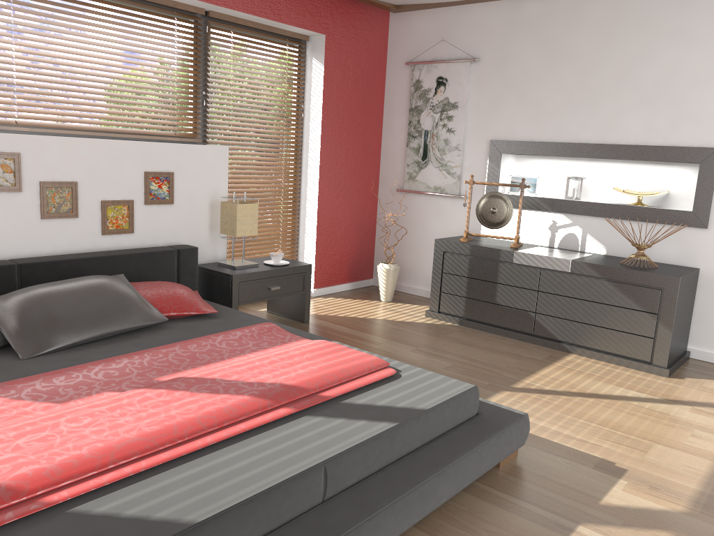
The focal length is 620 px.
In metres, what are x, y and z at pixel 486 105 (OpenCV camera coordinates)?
(1.02, -1.29, 4.89)

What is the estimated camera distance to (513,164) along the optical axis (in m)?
5.02

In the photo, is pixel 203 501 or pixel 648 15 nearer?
pixel 203 501

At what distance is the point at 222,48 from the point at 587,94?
103 inches

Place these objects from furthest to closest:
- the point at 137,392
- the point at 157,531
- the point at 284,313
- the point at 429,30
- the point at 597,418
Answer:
the point at 429,30
the point at 284,313
the point at 597,418
the point at 137,392
the point at 157,531

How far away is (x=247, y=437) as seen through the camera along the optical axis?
194cm

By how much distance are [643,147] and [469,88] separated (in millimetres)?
1452

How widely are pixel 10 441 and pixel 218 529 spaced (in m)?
0.67

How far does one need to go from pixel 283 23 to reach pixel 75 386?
3.23 metres

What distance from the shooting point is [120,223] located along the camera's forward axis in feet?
12.0

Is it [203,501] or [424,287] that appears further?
[424,287]

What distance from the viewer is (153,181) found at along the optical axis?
378 cm

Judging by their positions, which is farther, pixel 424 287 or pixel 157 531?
pixel 424 287

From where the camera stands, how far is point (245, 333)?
9.43 ft

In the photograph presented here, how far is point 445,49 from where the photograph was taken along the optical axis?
16.6 ft

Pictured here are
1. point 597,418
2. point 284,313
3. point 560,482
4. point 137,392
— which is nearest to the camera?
point 137,392

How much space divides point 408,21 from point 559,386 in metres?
3.39

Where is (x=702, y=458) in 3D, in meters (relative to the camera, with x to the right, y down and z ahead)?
(1.49, 0.82, 2.67)

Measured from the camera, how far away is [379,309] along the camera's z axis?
4908 mm

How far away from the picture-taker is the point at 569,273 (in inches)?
159

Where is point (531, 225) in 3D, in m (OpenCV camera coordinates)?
(1.34, -0.33, 4.74)

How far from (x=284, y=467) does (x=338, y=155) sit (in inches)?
147

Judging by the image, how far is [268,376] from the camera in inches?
91.6
